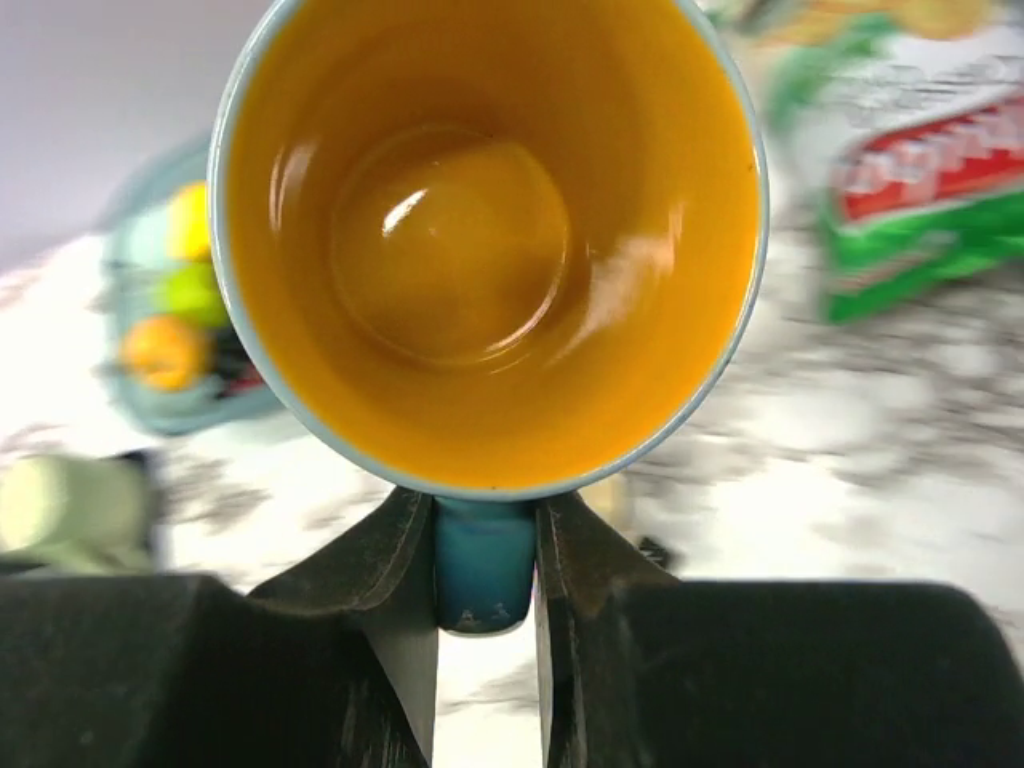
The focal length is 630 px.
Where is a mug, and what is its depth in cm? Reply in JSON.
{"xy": [488, 212], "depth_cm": 14.3}
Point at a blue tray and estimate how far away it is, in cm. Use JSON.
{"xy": [136, 260], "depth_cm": 53.8}
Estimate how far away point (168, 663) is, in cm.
3.7
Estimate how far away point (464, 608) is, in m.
0.119
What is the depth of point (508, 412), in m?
0.125
